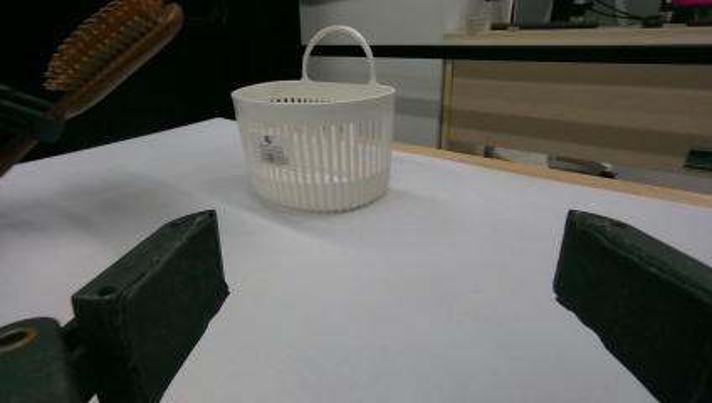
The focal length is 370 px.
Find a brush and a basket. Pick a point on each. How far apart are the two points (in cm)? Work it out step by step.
Brush: pixel (121, 36), depth: about 28.8 cm
Basket: pixel (314, 125), depth: about 29.5 cm
Difference in the image plane: about 16.9 cm
Depth difference = 29.5 - 28.8 = 0.7 cm
Straight-line distance = sqrt(difference in the image plane^2 + depth difference^2) = sqrt(16.9^2 + 0.7^2) = 16.9 cm
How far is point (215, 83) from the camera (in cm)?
156.1
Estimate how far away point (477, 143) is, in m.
1.493
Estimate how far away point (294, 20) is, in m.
1.500
